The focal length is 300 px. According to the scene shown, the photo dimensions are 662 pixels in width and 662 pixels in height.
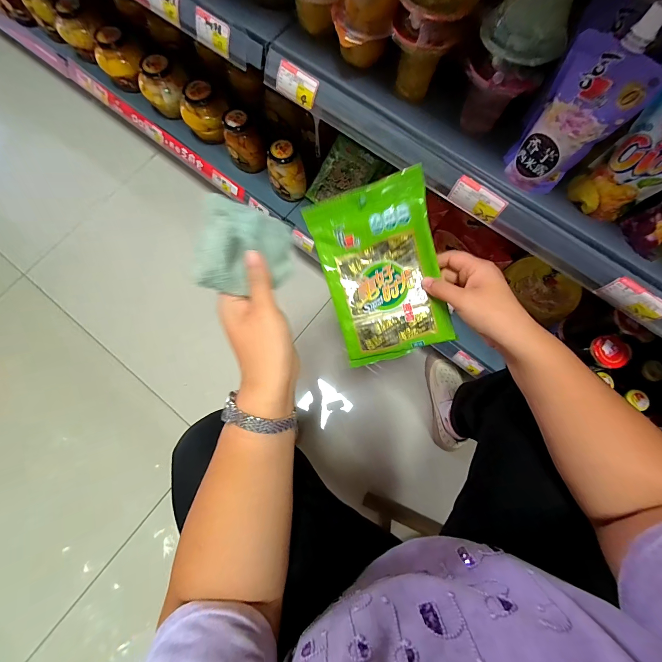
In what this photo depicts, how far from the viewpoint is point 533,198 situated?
0.39 meters

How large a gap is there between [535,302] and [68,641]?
1.52m

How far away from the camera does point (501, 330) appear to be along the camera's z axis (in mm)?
310

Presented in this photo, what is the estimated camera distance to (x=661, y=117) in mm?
287

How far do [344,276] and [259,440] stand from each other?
21.8 cm

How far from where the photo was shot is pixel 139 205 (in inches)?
39.98

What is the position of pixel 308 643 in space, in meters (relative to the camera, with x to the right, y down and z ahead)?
(-0.018, 0.246, 0.240)

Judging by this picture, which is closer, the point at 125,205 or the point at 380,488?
the point at 380,488

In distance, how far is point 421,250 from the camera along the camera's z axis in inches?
14.12

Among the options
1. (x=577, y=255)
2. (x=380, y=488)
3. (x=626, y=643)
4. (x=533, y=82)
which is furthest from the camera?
(x=380, y=488)

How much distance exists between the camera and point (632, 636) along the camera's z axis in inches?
7.96

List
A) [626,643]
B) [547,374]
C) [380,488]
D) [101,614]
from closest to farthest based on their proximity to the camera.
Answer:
[626,643], [547,374], [380,488], [101,614]

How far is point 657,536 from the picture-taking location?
0.25 meters

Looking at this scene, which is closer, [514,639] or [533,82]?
[514,639]

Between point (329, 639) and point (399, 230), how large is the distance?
384mm

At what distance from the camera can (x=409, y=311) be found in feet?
1.23

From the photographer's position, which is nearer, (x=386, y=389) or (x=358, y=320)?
(x=358, y=320)

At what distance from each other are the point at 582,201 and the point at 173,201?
1098mm

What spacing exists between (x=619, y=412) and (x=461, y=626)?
0.790ft

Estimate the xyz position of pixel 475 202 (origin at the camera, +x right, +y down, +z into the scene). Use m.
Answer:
(0.198, -0.176, 0.417)

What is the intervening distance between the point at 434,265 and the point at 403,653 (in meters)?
0.34

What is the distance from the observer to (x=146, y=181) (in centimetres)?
101.8

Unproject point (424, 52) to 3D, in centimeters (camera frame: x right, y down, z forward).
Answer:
(10.9, -32.5, 35.6)
